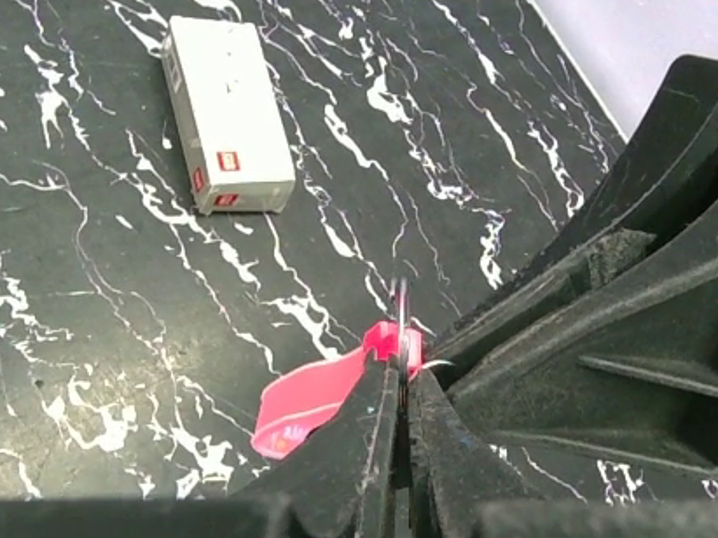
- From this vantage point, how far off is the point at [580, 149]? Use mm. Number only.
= 612
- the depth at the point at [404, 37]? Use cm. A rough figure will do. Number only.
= 55
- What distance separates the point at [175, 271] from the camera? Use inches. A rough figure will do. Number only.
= 16
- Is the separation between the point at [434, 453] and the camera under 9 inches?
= Yes.
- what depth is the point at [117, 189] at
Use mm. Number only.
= 398
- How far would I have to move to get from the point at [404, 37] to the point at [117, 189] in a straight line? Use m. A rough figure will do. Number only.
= 0.27
